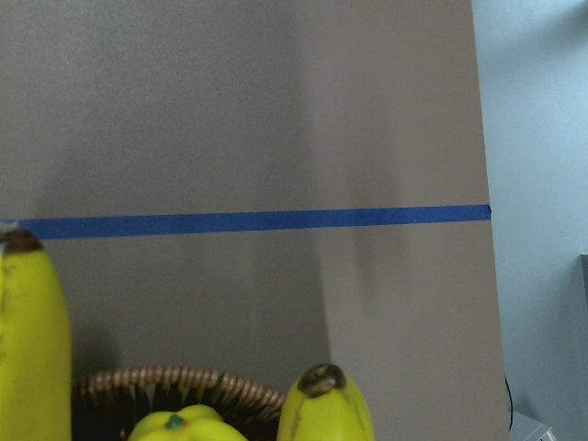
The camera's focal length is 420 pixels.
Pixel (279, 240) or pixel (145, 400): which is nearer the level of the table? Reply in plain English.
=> Pixel (279, 240) is lower.
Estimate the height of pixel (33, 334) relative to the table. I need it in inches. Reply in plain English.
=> It's 3.3 inches up.
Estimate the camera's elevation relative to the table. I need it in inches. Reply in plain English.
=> The camera is at 9.0 inches.
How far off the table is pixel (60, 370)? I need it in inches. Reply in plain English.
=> It's 2.9 inches up.
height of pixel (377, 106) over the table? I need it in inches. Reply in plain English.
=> Its height is 0.0 inches.
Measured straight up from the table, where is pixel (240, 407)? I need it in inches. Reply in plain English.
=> Its height is 1.5 inches.
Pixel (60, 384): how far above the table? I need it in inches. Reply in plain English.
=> It's 2.9 inches up.
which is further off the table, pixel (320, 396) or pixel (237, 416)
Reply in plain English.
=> Pixel (320, 396) is higher.
